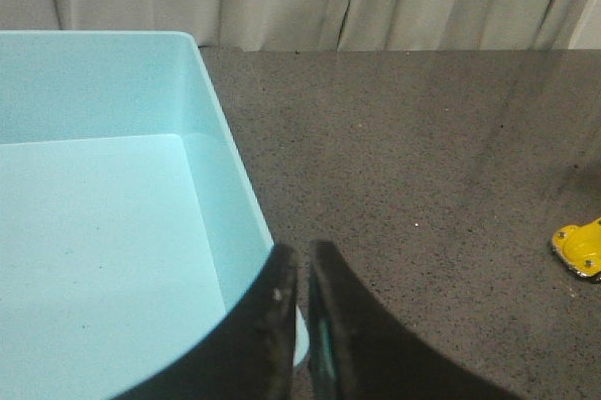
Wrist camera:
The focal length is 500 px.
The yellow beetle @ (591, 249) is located 37.0 cm from the end effector's fingertips.
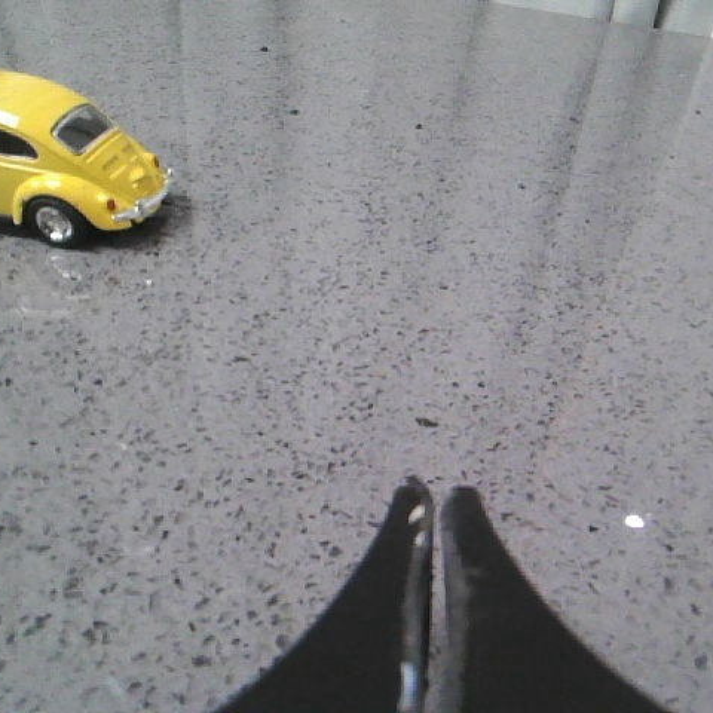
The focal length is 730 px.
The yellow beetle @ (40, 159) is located 20.1 cm from the end effector's fingertips.
